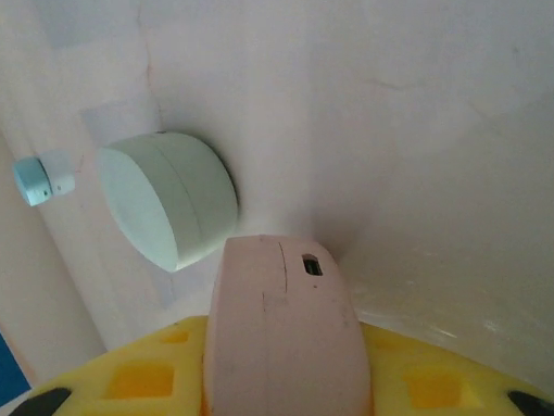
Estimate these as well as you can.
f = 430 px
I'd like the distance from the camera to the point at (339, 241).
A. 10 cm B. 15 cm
A

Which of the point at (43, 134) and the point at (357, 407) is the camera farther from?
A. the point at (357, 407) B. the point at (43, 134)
B

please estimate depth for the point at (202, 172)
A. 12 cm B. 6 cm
A

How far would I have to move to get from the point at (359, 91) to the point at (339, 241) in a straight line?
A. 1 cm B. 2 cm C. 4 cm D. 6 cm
C

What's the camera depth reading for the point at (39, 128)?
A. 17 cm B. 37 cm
B

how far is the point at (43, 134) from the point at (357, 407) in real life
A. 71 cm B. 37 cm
B

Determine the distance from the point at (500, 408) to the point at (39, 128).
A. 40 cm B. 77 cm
A

